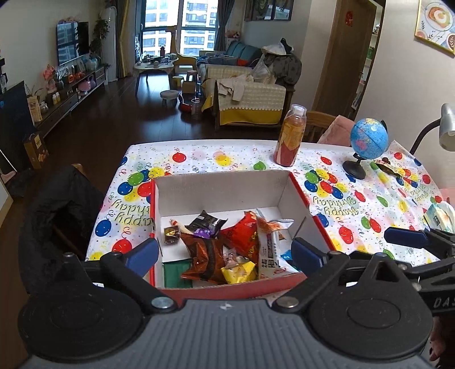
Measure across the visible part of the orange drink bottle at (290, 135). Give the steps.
Real span ≈ 6.6 cm
Edge pixels: (280, 132), (302, 139)
Span in the image = √((302 - 280)² + (139 - 132)²) = 23 px
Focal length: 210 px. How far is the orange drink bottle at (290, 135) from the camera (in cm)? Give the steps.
Distance from the camera = focal length · real span / span in the image = 210 · 6.6 / 23 = 60.3 cm
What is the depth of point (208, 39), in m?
3.900
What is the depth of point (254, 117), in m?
2.108
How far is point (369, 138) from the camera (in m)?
0.531
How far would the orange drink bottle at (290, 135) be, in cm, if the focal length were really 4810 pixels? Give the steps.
Distance from the camera = focal length · real span / span in the image = 4810 · 6.6 / 23 = 1380.3 cm
